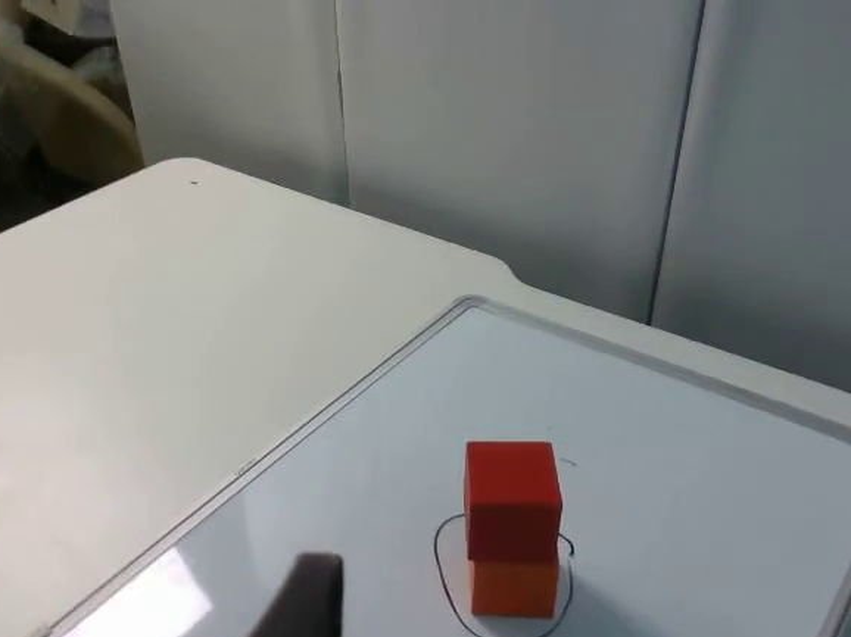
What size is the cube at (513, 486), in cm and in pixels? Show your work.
True size ≈ 6.9 cm
Opposite edges: (513, 442), (513, 562)
Apparent size = 562 - 442 = 120 px
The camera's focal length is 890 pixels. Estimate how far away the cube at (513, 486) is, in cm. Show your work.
Distance from the camera = focal length · true size / apparent size = 890 · 6.9 / 120 = 51.2 cm
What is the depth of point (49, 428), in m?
0.719
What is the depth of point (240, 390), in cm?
75.0
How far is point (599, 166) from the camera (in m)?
0.835
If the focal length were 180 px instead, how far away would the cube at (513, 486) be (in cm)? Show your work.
Distance from the camera = focal length · true size / apparent size = 180 · 6.9 / 120 = 10.3 cm
